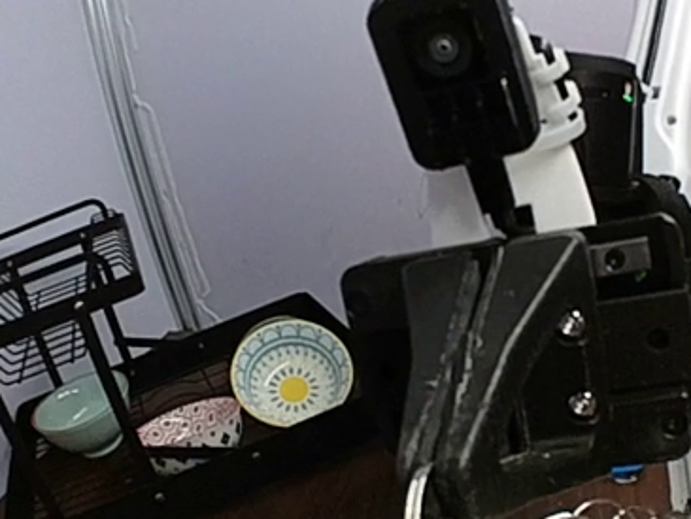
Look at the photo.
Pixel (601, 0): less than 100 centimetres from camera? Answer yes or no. yes
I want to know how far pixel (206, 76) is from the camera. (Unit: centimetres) 85.3 centimetres
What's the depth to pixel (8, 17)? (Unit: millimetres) 714 millimetres
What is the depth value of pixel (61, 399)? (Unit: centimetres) 67.0 centimetres
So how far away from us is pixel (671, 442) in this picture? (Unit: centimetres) 15.2 centimetres
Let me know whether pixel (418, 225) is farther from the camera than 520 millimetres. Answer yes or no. yes
